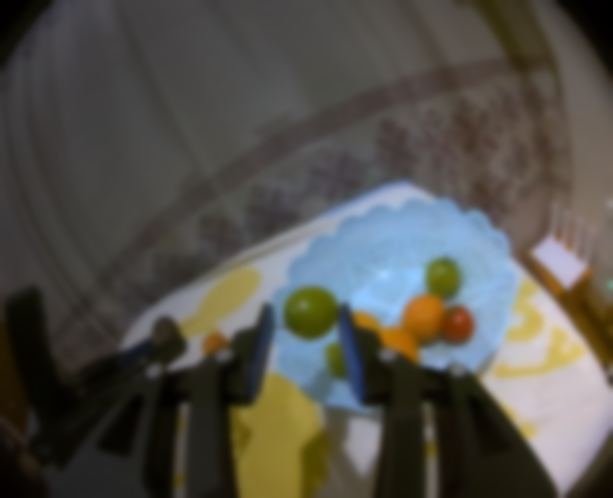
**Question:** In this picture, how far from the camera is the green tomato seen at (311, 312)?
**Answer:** Around 0.116 m.

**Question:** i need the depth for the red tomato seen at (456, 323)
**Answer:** Roughly 0.131 m.

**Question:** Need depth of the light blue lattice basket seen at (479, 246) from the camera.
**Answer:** The camera is 0.164 m from the light blue lattice basket seen at (479, 246).

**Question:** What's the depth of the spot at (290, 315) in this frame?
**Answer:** Maybe 0.118 m.

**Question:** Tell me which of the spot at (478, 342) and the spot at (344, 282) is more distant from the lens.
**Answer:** That would be the spot at (344, 282).

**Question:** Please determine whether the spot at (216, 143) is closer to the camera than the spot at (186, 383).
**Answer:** No

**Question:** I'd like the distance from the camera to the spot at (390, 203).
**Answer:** About 0.358 m from the camera.

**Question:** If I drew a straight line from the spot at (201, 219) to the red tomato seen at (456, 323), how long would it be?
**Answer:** My estimate is 0.525 m.

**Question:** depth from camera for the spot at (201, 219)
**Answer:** It's 0.508 m away.

